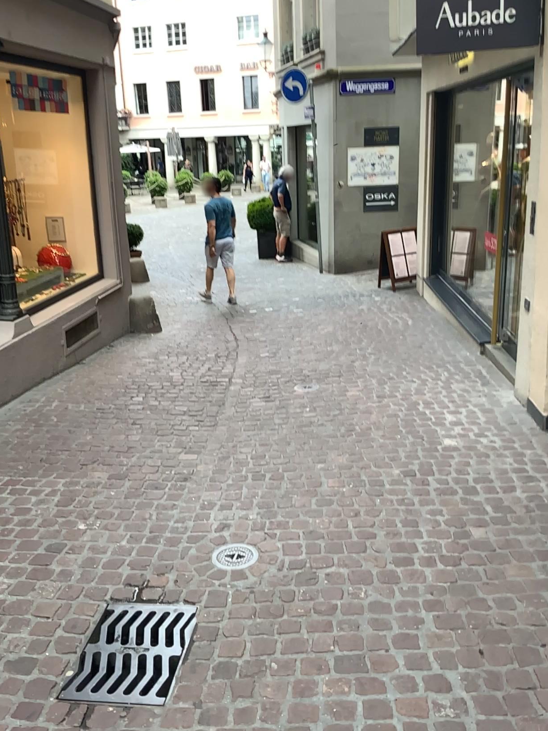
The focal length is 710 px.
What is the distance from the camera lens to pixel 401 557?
2.98 meters

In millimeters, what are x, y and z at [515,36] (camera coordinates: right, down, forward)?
(1452, -1975, 4198)

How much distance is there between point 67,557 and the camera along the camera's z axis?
3.08 metres

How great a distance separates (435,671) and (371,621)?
1.07 feet

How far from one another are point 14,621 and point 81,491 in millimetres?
1082

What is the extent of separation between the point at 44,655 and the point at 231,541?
957 mm

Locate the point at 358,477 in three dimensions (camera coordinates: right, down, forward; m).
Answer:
(0.45, 0.59, 3.77)

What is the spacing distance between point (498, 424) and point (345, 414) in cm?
97

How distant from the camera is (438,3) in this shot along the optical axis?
14.0 feet

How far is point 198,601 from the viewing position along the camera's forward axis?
2783 mm

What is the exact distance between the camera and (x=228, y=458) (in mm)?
4117

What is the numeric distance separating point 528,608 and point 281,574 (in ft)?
3.11

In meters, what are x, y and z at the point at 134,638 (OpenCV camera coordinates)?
(-0.50, 0.98, 2.58)

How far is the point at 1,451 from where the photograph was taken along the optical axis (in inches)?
165

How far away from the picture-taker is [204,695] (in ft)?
7.57

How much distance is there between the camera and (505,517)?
10.7 ft

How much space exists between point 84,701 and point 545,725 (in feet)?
4.59

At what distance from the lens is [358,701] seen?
223cm
